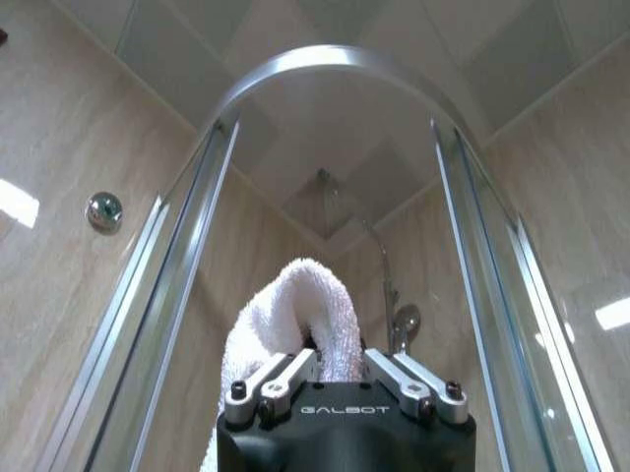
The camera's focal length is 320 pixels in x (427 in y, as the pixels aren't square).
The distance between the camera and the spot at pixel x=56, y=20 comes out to 42.7in.
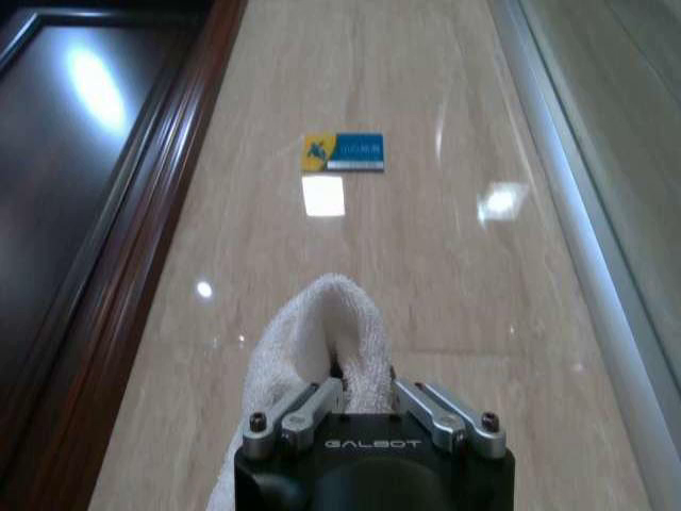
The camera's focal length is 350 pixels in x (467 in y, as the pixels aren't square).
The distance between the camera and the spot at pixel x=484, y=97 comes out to 21.8in.
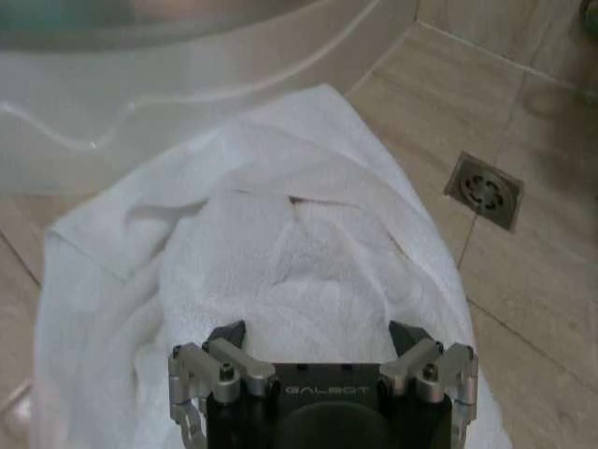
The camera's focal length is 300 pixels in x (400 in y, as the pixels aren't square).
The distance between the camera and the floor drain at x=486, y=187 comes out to 19.1in.
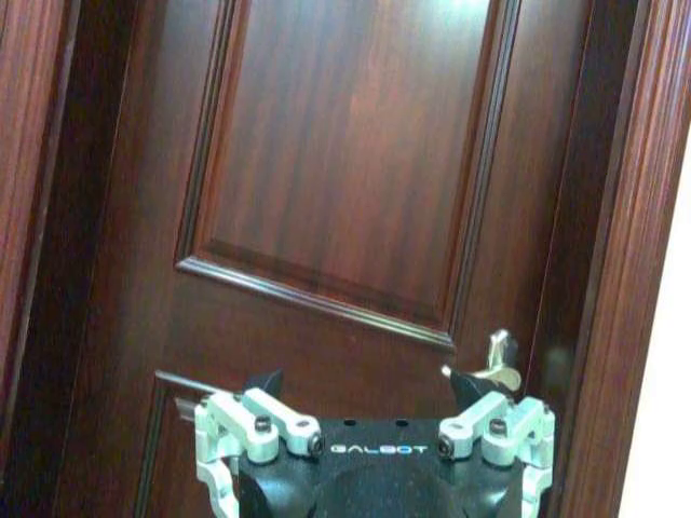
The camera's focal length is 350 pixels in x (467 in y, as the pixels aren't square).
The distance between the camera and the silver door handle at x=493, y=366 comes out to 20.0in.
